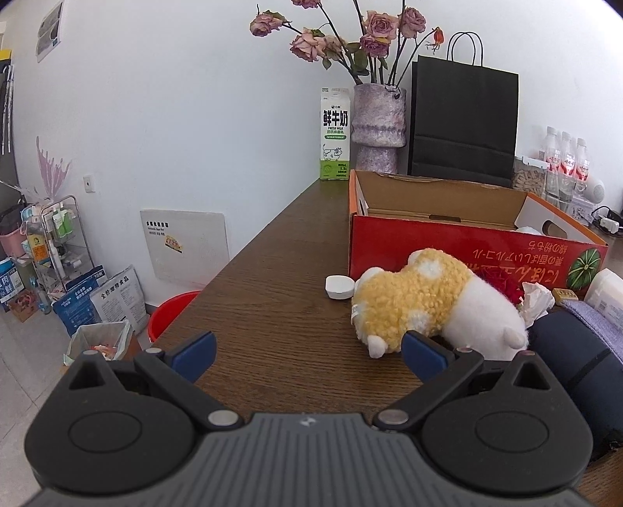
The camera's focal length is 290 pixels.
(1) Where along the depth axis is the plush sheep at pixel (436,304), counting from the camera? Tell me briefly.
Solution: Depth: 184 mm.
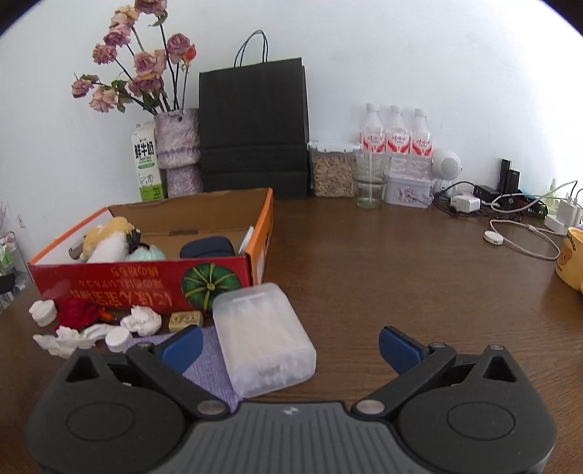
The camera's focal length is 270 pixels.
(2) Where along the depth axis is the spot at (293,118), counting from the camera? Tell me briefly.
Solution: Depth: 520 mm.
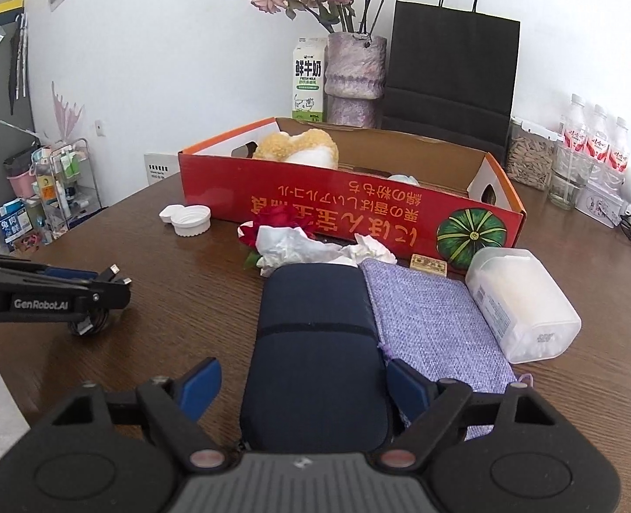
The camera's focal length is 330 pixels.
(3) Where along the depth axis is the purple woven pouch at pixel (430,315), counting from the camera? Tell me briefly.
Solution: Depth: 199 mm.
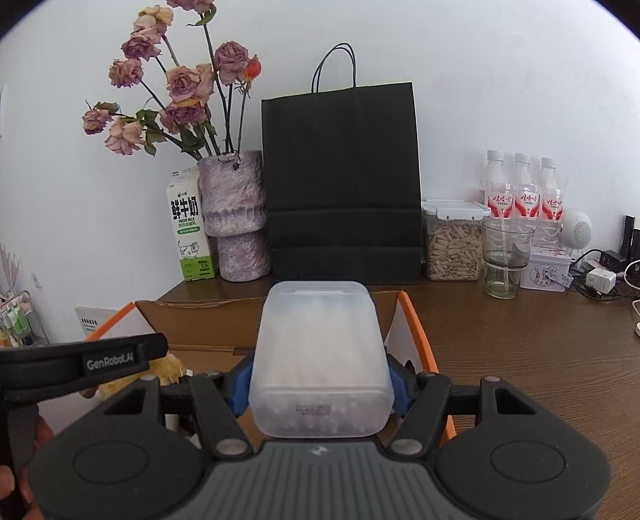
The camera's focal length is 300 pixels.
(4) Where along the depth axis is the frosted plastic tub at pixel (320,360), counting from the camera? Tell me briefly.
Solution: Depth: 110 mm.
